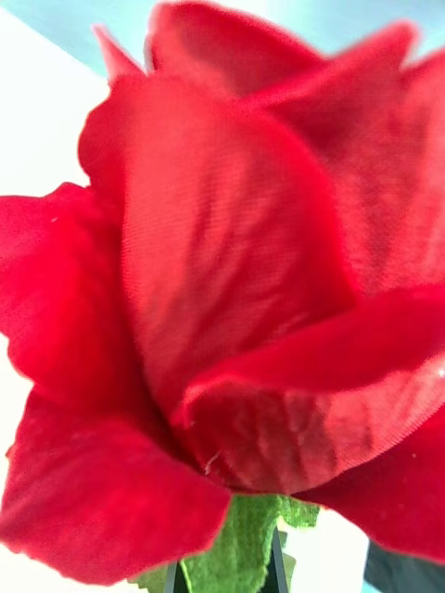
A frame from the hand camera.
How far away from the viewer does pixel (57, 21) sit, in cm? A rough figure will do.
around 25 cm
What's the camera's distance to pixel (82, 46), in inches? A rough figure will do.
around 10 in
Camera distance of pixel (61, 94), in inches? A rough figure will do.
around 10 in
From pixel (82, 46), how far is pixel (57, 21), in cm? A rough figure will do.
around 2 cm
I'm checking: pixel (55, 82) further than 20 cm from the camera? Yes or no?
yes
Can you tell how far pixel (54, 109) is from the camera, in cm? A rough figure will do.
around 25 cm
